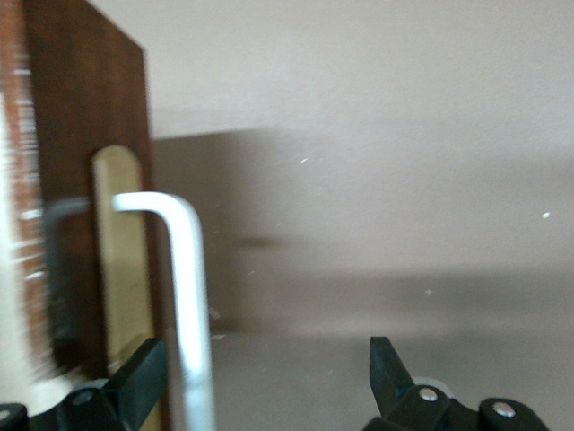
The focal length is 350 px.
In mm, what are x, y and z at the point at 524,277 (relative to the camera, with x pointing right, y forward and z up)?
(179, 263, -45)

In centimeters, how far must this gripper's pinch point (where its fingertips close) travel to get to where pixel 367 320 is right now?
14.2

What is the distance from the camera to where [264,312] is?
29.7cm

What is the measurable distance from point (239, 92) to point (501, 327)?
11.07 inches

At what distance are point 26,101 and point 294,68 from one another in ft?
0.680

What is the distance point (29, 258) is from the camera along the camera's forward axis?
0.381 ft

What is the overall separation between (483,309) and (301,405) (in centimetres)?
16.9

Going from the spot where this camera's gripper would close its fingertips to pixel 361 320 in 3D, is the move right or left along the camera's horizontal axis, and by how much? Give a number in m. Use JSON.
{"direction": "right", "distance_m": 0.069}

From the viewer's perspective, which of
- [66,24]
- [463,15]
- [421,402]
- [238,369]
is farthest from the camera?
[238,369]

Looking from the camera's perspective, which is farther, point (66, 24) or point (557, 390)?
point (557, 390)

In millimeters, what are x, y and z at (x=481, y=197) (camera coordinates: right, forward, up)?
(147, 265, 16)

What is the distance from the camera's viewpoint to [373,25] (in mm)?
271

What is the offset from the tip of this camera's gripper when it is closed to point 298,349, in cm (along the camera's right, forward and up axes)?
(1.7, 13.0, -4.8)

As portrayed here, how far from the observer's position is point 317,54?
0.915 feet

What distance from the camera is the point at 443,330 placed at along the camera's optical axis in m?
0.275

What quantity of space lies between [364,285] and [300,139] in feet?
0.427

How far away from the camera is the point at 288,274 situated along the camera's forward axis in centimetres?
29.2

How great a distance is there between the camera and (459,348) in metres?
0.273

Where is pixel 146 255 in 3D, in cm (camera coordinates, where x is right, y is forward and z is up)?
(-7.0, 16.9, -1.8)

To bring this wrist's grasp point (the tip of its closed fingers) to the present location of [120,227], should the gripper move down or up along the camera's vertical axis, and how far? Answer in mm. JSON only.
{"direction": "up", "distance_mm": 59}

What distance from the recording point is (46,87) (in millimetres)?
125

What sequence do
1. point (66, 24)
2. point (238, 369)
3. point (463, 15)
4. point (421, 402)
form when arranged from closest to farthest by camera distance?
point (421, 402), point (66, 24), point (463, 15), point (238, 369)

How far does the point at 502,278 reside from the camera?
10.46 inches

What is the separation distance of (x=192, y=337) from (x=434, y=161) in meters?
0.218

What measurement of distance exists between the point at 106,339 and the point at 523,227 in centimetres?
28.3

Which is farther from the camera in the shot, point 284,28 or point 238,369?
point 238,369
